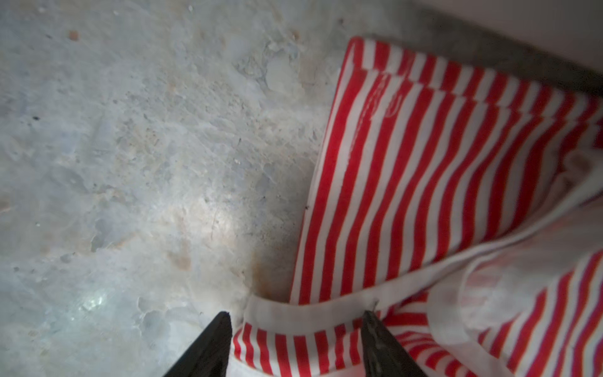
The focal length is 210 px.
Input: Tell me the distance from the viewpoint to the red-striped garment at pixel (424, 179). In centimetres, please.
Output: I'd say 9.1 cm.
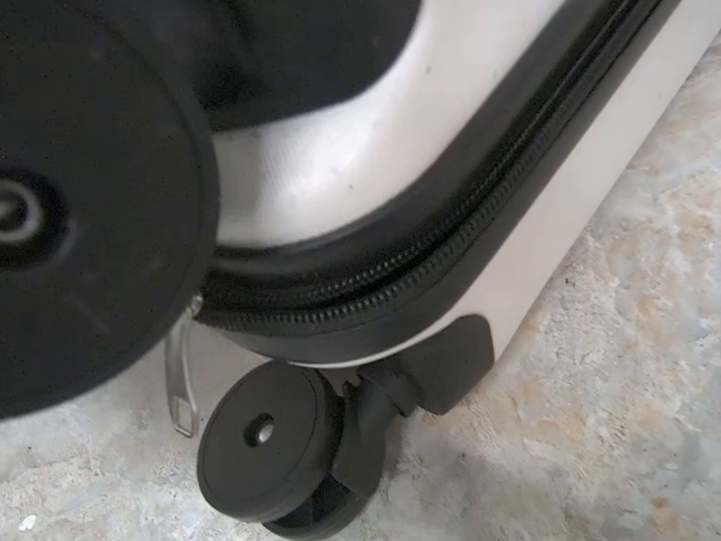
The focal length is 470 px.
Input: Tell me the distance from the viewpoint to the spot at (449, 205). In centimetres, please.
Output: I'd say 11.0 cm.
